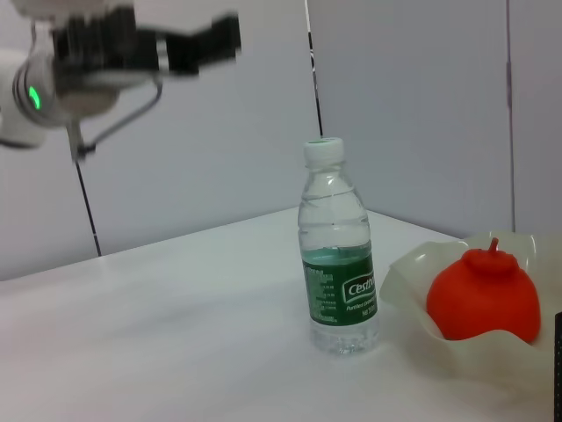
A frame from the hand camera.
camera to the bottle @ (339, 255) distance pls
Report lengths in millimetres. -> 421
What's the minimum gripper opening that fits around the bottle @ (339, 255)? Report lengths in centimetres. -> 5.7
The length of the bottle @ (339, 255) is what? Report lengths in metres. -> 0.178
